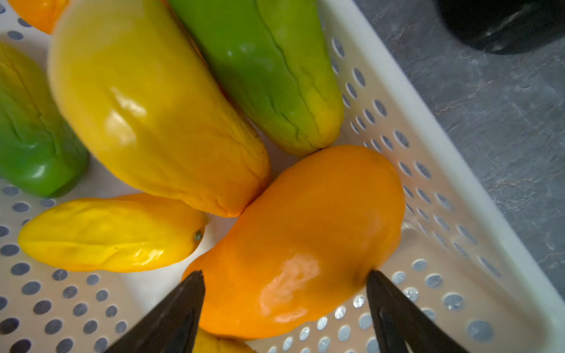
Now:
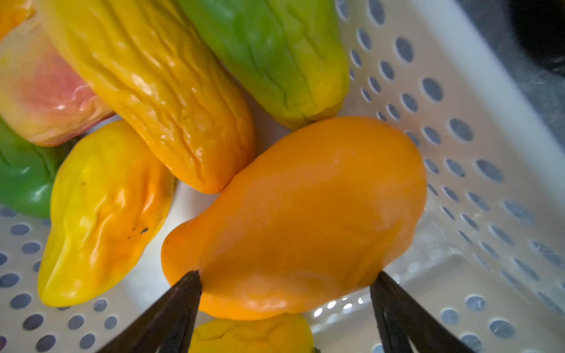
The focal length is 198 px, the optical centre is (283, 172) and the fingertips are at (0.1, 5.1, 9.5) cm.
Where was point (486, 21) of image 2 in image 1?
[418, 9]
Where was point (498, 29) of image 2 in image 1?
[429, 15]
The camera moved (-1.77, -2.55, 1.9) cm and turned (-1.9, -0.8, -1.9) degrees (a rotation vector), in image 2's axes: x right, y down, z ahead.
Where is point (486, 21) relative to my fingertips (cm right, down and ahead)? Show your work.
Match in image 1: (418, 9)
Lens distortion: small
Corrected for the turn = (418, 9) rotated by (1.9, 0.8, 1.9) degrees = (432, 1)
Shift in x = 432 - 486 = -54 px
Pixels from centre = 432 - 283 = 149 px
Depth = (focal length * move right - pixels from centre * move ahead) / shift = (198 * (-1.77) - 149 * 1.9) / (-54) = (-350.46 - 283.1) / (-54) = -633.56 / (-54) = 11.7 cm
Right of the camera: about 12.1 cm
Down from the camera: about -8.4 cm
From the fingertips = (right, down, depth) - fingertips = (12.1, -8.4, 11.7) - (0.1, 5.1, 9.5) = (12.0, -13.5, 2.2) cm
Would closing now pinch that exact spot? no
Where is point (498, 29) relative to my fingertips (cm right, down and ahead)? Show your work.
Match in image 1: (429, 15)
Lens distortion: small
Corrected for the turn = (429, 15) rotated by (1.9, 0.8, 1.9) degrees = (443, 7)
Shift in x = 443 - 498 = -55 px
Pixels from centre = 443 - 283 = 160 px
Depth = (focal length * move right - pixels from centre * move ahead) / shift = (198 * (-1.77) - 160 * 1.9) / (-55) = (-350.46 - 304) / (-55) = -654.46 / (-55) = 11.9 cm
Right of the camera: about 13.0 cm
Down from the camera: about -8.0 cm
From the fingertips = (right, down, depth) - fingertips = (13.0, -8.0, 11.9) - (0.1, 5.1, 9.5) = (12.9, -13.1, 2.4) cm
Would closing now pinch that exact spot? no
